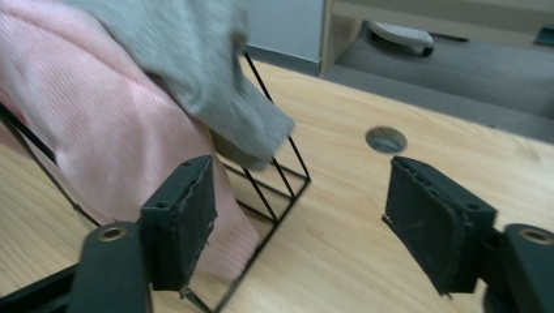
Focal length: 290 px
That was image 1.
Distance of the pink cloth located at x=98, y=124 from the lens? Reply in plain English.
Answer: Depth: 13.5 cm.
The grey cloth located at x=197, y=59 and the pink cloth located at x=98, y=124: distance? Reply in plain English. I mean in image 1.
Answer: approx 5.8 cm
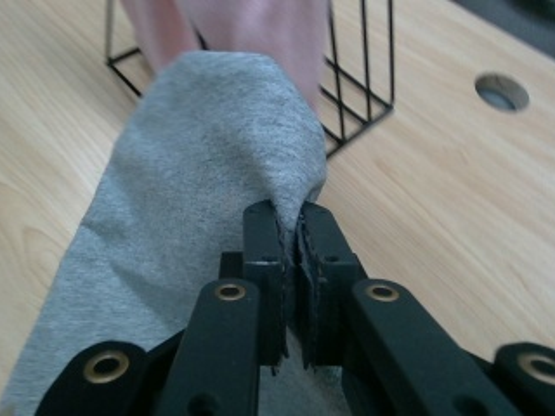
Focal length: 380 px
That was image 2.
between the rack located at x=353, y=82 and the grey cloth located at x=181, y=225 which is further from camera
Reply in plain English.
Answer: Probably the rack.
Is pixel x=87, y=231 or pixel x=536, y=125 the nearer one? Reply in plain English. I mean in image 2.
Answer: Pixel x=87, y=231 sits closer.
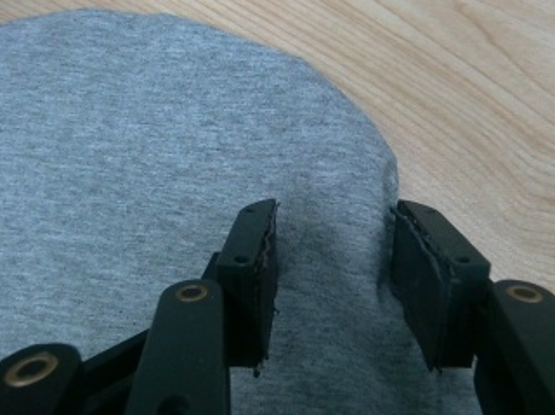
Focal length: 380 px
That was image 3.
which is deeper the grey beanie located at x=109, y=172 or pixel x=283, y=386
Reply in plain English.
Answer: It's the grey beanie located at x=109, y=172.
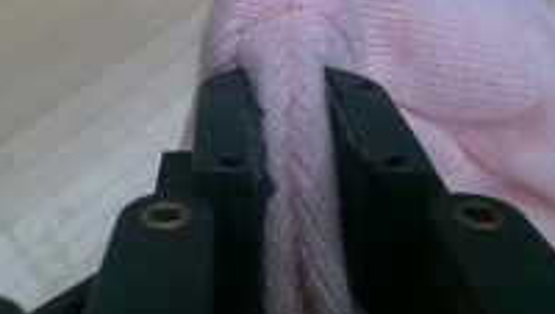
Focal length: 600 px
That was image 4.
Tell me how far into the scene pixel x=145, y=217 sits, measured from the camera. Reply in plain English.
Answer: Estimated at 7.0 cm.
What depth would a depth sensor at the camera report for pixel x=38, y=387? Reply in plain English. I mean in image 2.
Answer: About 18.6 cm.
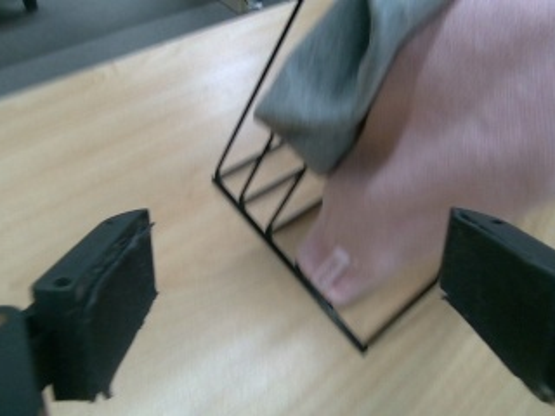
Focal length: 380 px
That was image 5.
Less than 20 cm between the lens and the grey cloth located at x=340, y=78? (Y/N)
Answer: Y
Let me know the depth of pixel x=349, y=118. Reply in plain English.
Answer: Maybe 15.7 cm.
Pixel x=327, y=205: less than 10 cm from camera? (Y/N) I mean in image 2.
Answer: N
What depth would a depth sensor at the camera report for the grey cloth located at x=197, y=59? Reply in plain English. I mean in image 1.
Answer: Maybe 14.8 cm.
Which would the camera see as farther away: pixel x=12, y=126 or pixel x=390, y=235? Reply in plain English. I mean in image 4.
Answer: I think pixel x=12, y=126.
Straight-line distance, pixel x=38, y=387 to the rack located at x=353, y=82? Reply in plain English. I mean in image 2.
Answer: ~31.8 cm
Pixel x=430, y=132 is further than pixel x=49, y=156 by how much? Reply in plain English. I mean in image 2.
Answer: 5.8 cm behind.
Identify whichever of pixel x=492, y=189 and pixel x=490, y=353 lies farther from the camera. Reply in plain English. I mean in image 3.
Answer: Pixel x=492, y=189 sits farther back.
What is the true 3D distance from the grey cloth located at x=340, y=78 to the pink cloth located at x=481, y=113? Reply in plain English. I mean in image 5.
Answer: About 5.5 cm, straight-line.
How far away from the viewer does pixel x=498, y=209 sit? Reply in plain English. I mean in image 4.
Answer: The depth is 7.4 cm.
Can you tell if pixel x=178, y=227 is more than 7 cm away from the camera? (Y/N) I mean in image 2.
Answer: Y
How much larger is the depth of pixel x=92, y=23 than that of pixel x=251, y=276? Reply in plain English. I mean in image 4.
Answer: My estimate is 10.5 cm.
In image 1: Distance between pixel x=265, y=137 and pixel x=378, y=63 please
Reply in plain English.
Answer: Looks like 160.6 cm.
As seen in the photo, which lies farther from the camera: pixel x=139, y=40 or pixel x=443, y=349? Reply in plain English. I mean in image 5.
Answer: Probably pixel x=139, y=40.
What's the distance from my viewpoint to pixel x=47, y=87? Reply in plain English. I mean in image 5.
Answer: It's 33.0 cm away.
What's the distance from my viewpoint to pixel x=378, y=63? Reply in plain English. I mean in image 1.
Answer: Approximately 158.7 cm.
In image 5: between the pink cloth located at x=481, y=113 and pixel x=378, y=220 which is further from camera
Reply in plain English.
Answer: Pixel x=378, y=220 is the more distant one.
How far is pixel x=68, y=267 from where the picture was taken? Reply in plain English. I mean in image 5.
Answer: 6.5 cm.
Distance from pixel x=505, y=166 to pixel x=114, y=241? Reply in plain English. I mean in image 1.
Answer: About 38.2 cm, straight-line.
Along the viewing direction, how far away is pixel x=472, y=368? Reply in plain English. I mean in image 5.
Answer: 22.6 cm from the camera.
